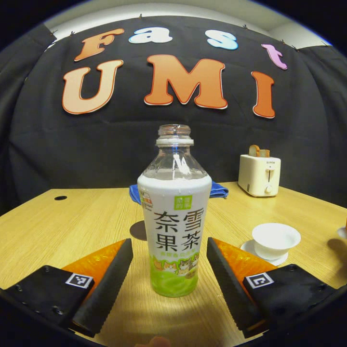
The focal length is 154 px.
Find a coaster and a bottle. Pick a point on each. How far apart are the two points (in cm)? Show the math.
Coaster: at (137, 230), depth ≈ 31.9 cm
Bottle: at (175, 226), depth ≈ 10.7 cm
Gap in the image plane ≈ 12.0 cm
Depth gap = 31.9 − 10.7 = 21.2 cm
Straight-line distance = √(gap in the image plane² + depth gap²) = √(12.0² + 21.2²) = 24.4 cm
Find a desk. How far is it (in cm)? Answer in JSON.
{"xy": [78, 226], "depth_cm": 31.3}
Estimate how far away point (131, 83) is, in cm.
53.2
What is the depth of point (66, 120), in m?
0.533
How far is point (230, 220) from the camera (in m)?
0.355
